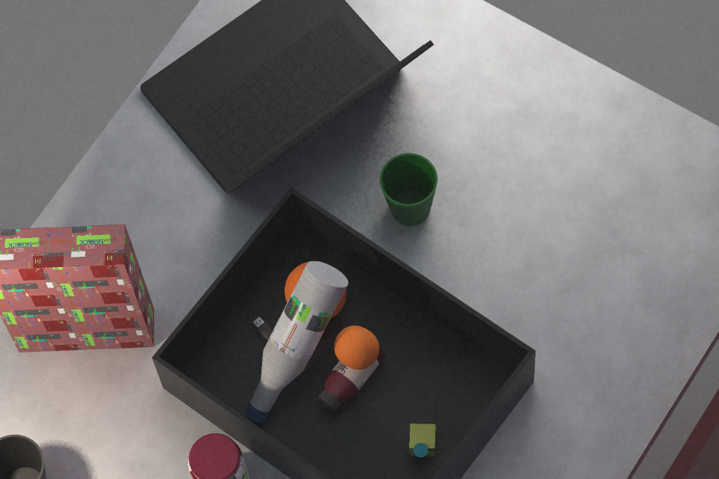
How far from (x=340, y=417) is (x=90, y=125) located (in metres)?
1.329

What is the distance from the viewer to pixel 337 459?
322.2cm

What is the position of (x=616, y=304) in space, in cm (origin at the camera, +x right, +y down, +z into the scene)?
(34.8, 8.8, 329.3)

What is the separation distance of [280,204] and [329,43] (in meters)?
0.322

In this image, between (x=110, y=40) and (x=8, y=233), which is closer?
(x=8, y=233)

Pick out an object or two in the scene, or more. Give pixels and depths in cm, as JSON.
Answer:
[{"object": "block", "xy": [423, 437], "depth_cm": 319.3}, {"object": "USB stick", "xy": [263, 328], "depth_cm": 329.0}]

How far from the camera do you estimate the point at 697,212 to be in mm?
3340

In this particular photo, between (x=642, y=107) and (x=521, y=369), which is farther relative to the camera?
(x=642, y=107)

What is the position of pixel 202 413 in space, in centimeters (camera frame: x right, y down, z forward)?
(-21.0, 23.3, 324.4)

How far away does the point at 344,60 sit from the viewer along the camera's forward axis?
344.5 cm

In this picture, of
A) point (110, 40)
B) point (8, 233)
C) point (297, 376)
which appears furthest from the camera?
point (110, 40)

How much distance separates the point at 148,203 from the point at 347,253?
11.68 inches

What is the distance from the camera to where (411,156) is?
329.2 centimetres

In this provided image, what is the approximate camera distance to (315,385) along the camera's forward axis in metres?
3.265

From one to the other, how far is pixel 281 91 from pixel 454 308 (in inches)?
17.60

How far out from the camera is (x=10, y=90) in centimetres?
444.5

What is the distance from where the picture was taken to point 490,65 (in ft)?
11.300

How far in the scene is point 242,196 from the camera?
338.3 cm
